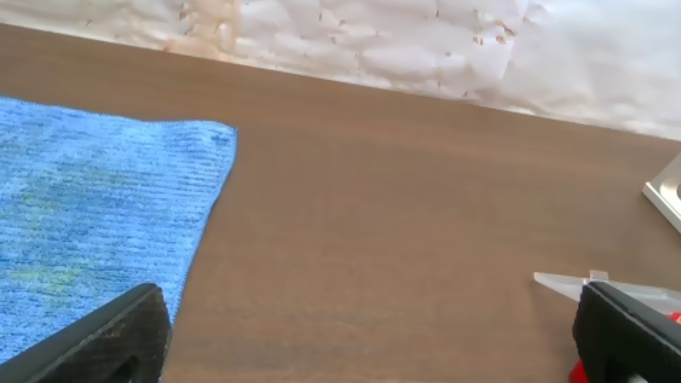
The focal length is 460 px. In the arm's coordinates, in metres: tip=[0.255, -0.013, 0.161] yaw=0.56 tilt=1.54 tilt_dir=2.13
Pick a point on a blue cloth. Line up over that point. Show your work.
Blue cloth: at (43, 239)
Spot straight below the gripper: below the image
Offset right in the image ≈ -0.187 m
Offset up in the image ≈ 0.150 m
Image right, in the arm's axes = (cos(yaw), sin(yaw)) = (cos(0.56), sin(0.56)) = (0.847, 0.531)
Image up, in the arm's axes = (-sin(yaw), cos(yaw)) = (-0.531, 0.847)
Move = offset right × image right + offset up × image up = -0.187 × (0.847, 0.531) + 0.150 × (-0.531, 0.847) = (-0.238, 0.028) m
Target = tip + move = (0.255, -0.013) + (-0.238, 0.028) = (0.017, 0.015) m
Distance to move = √((-0.238)² + 0.028²) = 0.240 m
Lined up already (within 0.02 m)? 0.240 ≥ 0.02, so no
